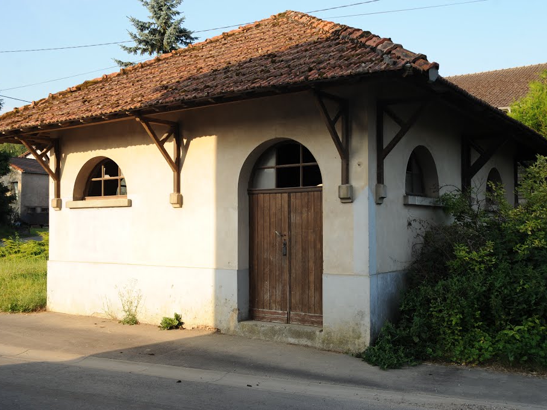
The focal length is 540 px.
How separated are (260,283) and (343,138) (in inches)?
103

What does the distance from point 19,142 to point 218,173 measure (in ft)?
14.5

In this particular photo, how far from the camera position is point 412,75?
6080 millimetres

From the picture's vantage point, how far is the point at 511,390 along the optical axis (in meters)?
5.64

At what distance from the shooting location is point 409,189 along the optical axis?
29.1ft

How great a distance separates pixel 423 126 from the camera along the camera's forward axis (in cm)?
873

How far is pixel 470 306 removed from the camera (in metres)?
6.81

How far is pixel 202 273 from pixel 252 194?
1.47 metres

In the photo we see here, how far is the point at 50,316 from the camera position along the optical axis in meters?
9.93

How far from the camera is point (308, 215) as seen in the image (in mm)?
7904

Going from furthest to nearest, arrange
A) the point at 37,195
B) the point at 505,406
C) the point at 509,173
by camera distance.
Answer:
the point at 37,195, the point at 509,173, the point at 505,406

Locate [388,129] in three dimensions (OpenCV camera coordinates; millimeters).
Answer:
(1643, -1081, 7727)

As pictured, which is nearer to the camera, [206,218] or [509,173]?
[206,218]

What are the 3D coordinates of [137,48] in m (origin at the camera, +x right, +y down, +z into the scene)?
(-6.71, -7.74, 26.99)

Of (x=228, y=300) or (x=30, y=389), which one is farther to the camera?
(x=228, y=300)

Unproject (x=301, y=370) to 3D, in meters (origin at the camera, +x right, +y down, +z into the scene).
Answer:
(0.33, 1.96, 6.44)

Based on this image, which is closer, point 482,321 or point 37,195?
point 482,321

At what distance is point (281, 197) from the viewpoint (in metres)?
8.22

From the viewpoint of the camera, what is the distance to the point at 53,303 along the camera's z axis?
34.2 feet

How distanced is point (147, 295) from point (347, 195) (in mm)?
4022

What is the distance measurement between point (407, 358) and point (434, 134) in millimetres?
4054

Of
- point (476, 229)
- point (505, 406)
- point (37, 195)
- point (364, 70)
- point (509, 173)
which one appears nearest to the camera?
point (505, 406)

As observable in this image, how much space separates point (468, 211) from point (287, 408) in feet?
15.8
